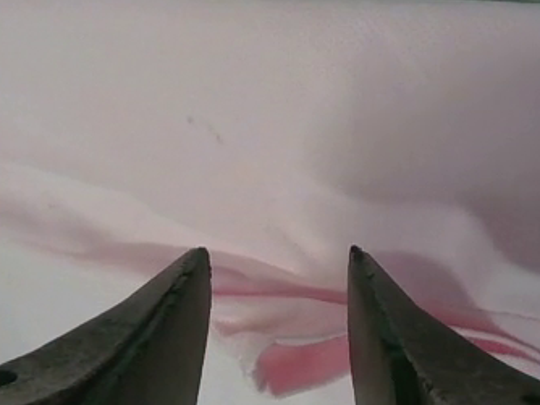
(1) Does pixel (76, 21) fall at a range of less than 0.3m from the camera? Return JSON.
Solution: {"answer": true}
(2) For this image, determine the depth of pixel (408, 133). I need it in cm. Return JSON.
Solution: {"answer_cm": 16.6}
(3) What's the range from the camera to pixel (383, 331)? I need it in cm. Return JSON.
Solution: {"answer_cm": 9.4}
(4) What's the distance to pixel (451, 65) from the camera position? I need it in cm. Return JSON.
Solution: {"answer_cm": 15.4}
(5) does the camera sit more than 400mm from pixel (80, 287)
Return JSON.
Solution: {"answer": false}
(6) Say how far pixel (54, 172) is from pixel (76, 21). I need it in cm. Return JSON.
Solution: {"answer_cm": 5.8}
